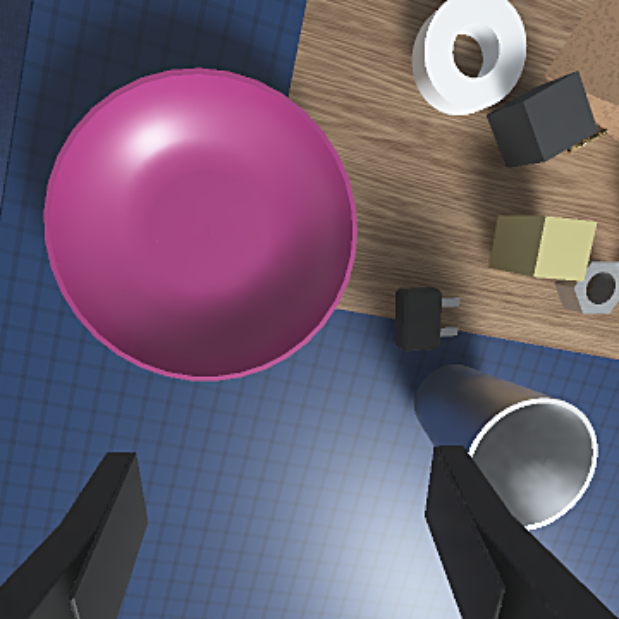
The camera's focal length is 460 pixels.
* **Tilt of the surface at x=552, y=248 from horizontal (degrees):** 0
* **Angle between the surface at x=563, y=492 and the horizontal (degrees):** 82
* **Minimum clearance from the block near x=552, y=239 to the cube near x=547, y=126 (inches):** 1.3
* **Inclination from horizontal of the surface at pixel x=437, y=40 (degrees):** 0
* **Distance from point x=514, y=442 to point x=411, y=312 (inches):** 4.8
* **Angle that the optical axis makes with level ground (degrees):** 74
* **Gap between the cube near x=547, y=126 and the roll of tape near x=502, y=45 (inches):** 0.2
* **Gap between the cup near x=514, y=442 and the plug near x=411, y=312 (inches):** 0.8
